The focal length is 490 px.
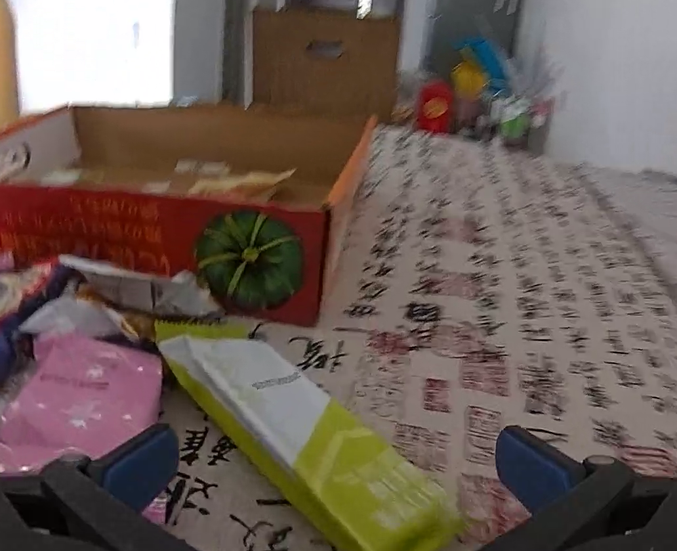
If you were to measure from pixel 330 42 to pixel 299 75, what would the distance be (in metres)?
0.12

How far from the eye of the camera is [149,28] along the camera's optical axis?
243.8 cm

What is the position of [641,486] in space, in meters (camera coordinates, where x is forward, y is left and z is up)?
(0.071, -0.056, -0.038)

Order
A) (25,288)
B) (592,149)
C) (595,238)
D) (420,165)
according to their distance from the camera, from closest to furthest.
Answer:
(25,288) < (595,238) < (420,165) < (592,149)

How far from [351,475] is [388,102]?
116.5cm

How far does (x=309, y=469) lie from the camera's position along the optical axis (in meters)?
0.15

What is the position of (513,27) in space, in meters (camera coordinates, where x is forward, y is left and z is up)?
(2.568, -1.056, 1.529)

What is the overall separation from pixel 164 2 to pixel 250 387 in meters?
2.87

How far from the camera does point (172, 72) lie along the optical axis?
2607 mm

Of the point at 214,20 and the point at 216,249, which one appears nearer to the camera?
the point at 216,249

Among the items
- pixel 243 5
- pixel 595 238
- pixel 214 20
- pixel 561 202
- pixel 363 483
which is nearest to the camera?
pixel 363 483

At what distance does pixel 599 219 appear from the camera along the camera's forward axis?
1.535ft

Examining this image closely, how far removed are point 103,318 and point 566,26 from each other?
206.6 cm

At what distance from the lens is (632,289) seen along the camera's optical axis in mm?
340

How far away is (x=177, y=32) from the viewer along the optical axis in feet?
8.28

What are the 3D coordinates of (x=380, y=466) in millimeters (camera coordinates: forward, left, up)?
(162, -15, -67)

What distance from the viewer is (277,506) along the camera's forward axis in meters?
0.17

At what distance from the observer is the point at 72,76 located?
2.61 metres

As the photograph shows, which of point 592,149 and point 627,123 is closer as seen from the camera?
point 627,123

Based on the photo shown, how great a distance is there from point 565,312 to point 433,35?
9.393 feet

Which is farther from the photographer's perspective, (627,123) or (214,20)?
(214,20)

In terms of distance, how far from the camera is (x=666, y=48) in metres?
0.89

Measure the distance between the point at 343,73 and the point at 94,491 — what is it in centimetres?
122.1
